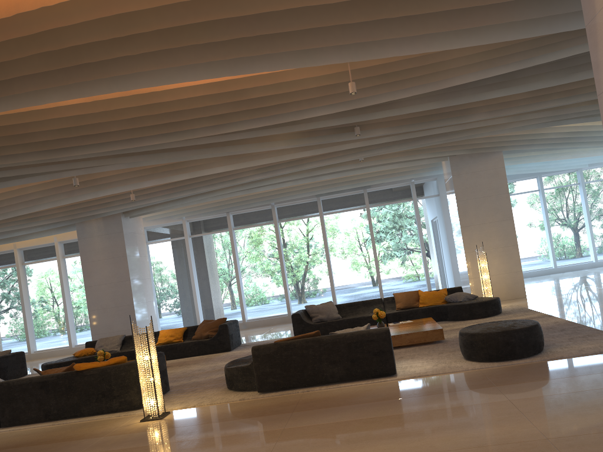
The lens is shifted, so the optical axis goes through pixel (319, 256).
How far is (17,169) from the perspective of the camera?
26.0ft

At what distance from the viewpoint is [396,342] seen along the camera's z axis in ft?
25.8

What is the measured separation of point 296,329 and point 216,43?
644 cm

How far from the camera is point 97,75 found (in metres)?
5.18

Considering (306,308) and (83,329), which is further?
(83,329)

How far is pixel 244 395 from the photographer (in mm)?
6315

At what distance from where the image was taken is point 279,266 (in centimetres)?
1563

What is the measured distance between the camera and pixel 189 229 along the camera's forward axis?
15929mm

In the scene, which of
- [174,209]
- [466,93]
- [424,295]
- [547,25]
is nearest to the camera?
[547,25]

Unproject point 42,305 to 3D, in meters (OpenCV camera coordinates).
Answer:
(-8.69, 1.56, 16.40)

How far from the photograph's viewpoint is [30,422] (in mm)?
6532

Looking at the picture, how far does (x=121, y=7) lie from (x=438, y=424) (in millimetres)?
4417

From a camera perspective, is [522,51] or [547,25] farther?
[522,51]

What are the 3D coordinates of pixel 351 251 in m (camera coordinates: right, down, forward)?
(0.93, -0.13, 15.42)

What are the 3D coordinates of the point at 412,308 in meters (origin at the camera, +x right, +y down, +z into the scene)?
(1.90, 1.07, 10.66)

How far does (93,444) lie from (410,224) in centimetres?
1153

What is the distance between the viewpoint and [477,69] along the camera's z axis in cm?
670

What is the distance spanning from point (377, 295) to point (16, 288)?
11354 mm

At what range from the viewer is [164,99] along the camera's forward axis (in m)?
6.76

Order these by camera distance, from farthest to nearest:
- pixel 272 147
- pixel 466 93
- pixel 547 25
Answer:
pixel 272 147 → pixel 466 93 → pixel 547 25

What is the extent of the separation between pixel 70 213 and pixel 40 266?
16.9 feet

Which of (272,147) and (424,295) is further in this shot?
(424,295)

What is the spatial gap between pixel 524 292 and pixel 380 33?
8.75 metres
